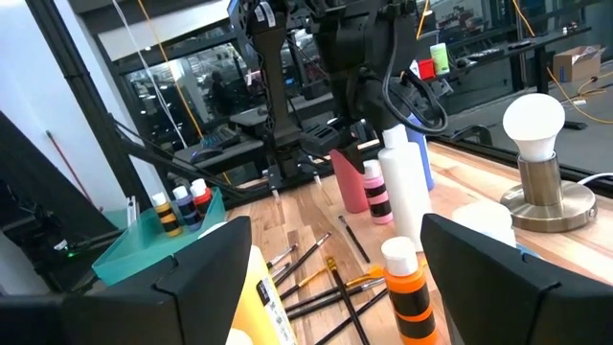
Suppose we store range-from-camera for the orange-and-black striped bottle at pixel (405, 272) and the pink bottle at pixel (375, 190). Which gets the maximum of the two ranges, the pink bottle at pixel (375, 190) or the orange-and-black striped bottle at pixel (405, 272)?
the pink bottle
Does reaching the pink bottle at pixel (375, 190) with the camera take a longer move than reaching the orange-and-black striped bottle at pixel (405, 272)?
yes
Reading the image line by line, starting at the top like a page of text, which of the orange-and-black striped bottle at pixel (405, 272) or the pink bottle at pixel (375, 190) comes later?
the orange-and-black striped bottle
